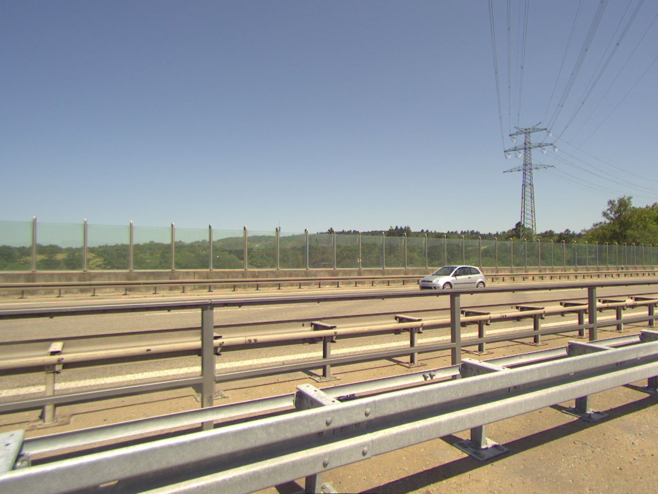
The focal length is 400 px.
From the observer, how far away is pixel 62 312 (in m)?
12.3

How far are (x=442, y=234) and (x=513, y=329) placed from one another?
24.3m

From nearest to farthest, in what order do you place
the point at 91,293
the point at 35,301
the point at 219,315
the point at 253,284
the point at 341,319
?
the point at 341,319 < the point at 219,315 < the point at 35,301 < the point at 91,293 < the point at 253,284

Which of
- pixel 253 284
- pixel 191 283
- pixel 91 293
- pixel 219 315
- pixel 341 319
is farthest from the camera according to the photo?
pixel 253 284

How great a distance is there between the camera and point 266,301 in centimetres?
1582

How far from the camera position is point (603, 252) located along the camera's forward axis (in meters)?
43.2

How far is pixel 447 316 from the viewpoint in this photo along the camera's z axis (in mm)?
5595

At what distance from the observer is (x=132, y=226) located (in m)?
21.3

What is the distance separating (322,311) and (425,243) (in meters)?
20.1

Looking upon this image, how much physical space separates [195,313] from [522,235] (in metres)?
33.0

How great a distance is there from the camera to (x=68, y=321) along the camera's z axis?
34.2 feet

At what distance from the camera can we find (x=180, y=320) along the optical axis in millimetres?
10333

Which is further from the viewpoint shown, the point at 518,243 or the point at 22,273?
the point at 518,243

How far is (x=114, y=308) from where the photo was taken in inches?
519

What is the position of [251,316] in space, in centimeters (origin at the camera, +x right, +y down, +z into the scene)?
(-207, 180, 1099)

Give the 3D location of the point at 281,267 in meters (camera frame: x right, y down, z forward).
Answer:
(-2.88, 1.20, 25.11)

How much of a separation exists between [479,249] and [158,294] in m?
25.2

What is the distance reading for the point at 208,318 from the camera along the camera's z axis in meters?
10.8

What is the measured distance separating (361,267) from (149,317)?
18.2m

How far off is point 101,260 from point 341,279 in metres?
13.9

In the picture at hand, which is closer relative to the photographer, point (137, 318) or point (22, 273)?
point (137, 318)

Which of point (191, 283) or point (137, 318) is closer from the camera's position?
point (137, 318)

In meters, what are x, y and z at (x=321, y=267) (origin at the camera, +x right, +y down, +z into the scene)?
(-0.44, 1.27, 26.39)
